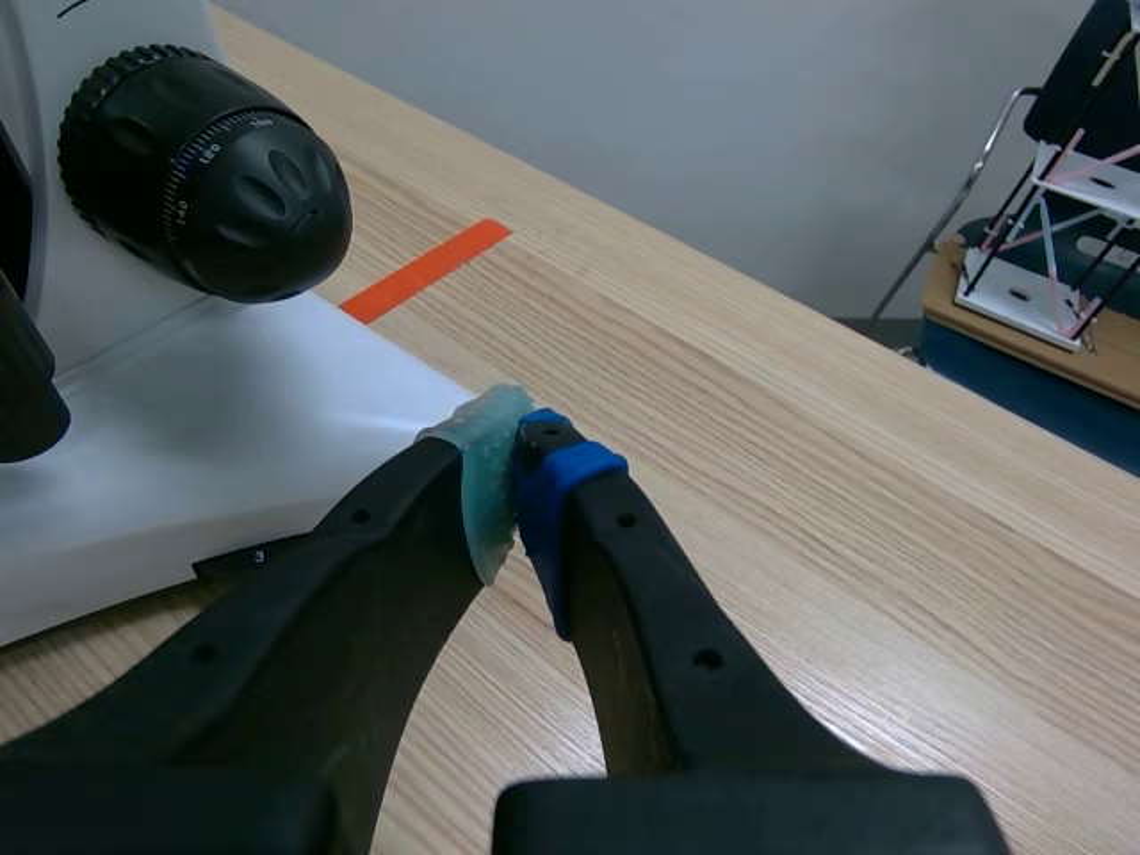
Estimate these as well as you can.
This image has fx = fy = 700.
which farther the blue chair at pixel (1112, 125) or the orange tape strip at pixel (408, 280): blue chair
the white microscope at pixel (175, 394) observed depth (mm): 213
